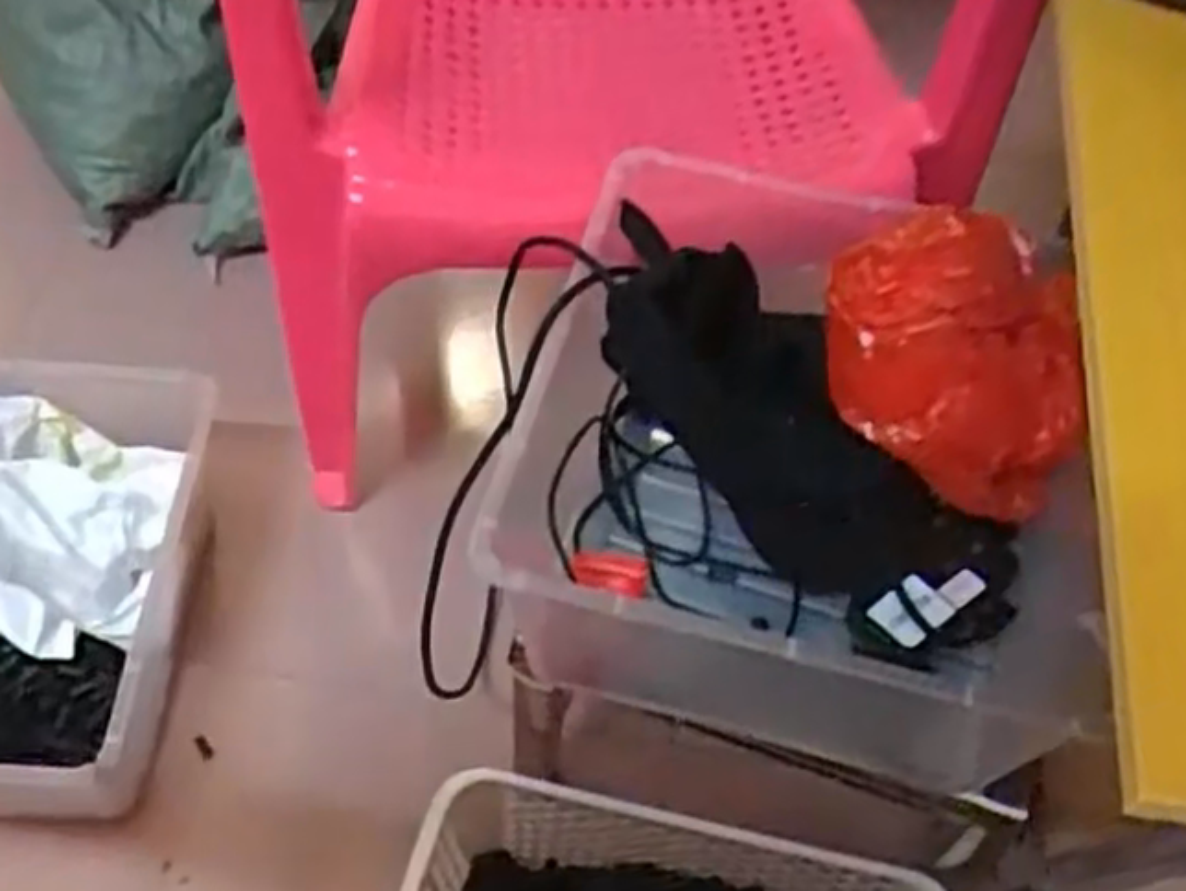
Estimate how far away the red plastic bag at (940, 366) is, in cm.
67.0
